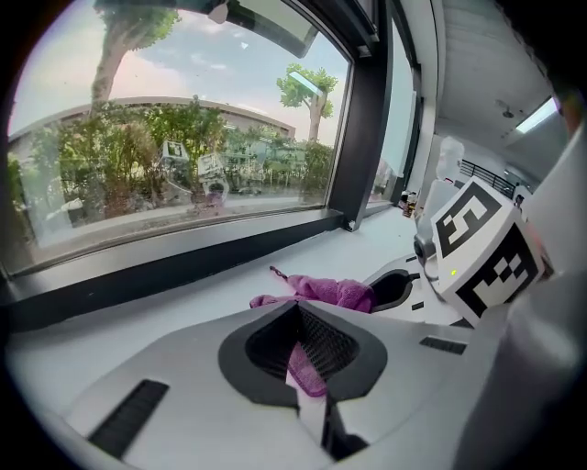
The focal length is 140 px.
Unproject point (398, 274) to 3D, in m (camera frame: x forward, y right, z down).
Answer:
(0.135, 0.119, 0.047)

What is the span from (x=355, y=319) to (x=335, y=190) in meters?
0.448

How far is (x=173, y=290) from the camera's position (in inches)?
5.96

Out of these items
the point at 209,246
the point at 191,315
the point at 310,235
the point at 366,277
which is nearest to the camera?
the point at 191,315

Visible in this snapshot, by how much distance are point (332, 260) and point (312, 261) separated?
0.048 m

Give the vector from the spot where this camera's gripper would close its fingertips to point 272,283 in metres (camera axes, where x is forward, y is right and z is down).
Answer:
(0.101, -0.043, 0.024)

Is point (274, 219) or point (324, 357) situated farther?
point (274, 219)

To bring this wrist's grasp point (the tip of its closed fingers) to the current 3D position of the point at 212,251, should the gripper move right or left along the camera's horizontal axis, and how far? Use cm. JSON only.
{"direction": "left", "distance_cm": 12.7}

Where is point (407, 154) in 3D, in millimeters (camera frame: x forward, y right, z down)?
(1332, 1433, -1013)

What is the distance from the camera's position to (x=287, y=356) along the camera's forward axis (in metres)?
0.083

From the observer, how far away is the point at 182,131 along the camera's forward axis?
15.3 centimetres

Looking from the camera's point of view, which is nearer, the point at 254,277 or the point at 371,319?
the point at 371,319

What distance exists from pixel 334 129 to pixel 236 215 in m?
0.407

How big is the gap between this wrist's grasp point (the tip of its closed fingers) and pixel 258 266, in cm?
14.6

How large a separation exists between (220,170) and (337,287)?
269mm

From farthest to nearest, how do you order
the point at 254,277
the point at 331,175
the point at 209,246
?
the point at 331,175 > the point at 254,277 > the point at 209,246

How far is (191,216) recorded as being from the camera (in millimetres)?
216

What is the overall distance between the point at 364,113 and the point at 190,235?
55.2 cm

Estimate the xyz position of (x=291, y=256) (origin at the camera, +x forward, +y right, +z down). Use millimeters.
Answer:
(279, -7, 45)

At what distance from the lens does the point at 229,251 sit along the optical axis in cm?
20.5

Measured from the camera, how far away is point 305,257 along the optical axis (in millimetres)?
286

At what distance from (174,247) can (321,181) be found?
1.407 feet

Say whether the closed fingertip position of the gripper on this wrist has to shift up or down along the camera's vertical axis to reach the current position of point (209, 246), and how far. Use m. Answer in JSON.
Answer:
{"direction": "up", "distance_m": 0.036}

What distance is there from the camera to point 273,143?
276 millimetres

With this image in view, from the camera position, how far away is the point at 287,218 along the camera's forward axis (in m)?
0.326

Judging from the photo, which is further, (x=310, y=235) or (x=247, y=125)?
(x=310, y=235)

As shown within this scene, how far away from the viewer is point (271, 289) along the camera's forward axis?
0.199 meters
